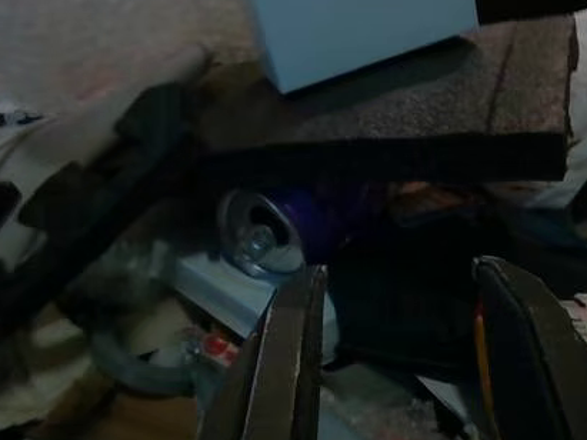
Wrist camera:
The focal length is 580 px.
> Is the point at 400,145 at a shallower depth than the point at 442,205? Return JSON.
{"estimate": true}
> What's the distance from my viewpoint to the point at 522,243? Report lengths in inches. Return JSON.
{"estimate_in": 10.5}
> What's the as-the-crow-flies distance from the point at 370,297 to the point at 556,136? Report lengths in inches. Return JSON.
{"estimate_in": 4.2}
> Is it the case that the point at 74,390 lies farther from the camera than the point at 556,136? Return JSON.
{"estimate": true}
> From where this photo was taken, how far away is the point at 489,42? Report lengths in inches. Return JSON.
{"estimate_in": 10.5}
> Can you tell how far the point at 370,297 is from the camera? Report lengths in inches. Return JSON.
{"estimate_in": 9.8}
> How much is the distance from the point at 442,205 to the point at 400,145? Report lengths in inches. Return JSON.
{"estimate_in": 2.5}
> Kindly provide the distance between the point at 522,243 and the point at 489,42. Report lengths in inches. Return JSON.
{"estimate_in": 3.8}
